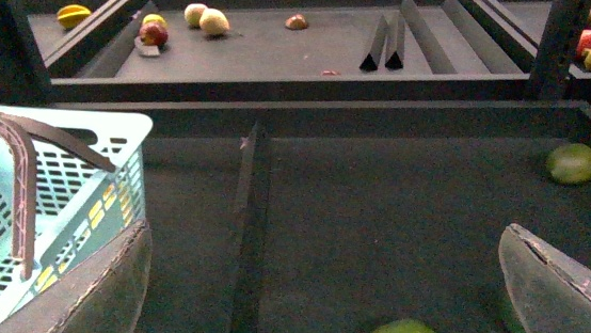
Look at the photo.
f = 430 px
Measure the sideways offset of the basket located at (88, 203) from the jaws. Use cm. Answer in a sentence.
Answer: Measured sideways from the fingers, the position of the basket is 22.1 cm to the left.
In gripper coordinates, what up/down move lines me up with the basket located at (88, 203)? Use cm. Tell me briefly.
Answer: Move the gripper 20.7 cm down.
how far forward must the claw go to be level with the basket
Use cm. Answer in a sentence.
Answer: Counting only the direction the gripper points, the basket is ahead of the jaw tips by 27.4 cm.
